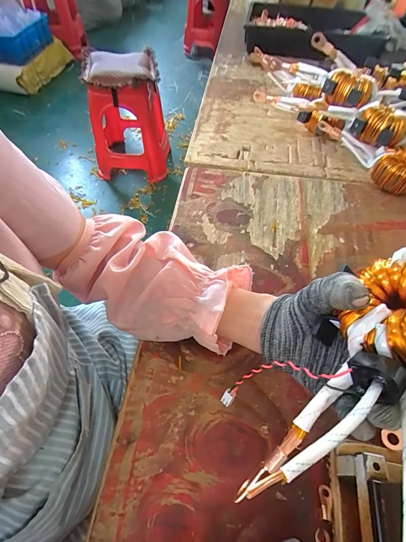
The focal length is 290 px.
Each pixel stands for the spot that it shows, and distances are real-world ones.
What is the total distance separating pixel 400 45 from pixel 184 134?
1486 millimetres

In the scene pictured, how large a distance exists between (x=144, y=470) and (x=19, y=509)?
0.132 meters

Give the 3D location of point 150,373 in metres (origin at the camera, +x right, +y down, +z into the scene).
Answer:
(-0.054, 0.107, 0.295)

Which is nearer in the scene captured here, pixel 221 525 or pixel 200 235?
pixel 221 525

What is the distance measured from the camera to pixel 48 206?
9.61 inches

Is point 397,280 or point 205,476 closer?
point 397,280

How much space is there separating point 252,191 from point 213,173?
0.253 ft

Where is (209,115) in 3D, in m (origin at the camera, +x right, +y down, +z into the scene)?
(0.014, -0.330, 0.633)

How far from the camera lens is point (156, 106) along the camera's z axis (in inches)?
64.51

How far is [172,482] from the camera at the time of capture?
0.790ft

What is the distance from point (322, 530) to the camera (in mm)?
228

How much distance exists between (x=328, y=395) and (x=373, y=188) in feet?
1.435

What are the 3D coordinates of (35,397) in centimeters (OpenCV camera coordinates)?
(-13.0, 9.8, 22.0)

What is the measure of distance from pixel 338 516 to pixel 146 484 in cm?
16.2

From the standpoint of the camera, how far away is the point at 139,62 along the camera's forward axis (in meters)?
1.483

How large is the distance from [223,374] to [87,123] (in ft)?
7.915

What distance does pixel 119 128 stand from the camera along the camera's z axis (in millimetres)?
1823

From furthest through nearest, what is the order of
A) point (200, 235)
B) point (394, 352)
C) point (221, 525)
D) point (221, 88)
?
point (221, 88) → point (200, 235) → point (221, 525) → point (394, 352)

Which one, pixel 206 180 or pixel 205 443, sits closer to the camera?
pixel 205 443

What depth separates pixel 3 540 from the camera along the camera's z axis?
10.39 inches

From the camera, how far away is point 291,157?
21.10 inches

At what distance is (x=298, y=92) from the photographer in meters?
0.629

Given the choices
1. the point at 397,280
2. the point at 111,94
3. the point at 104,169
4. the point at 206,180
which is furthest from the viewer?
the point at 104,169
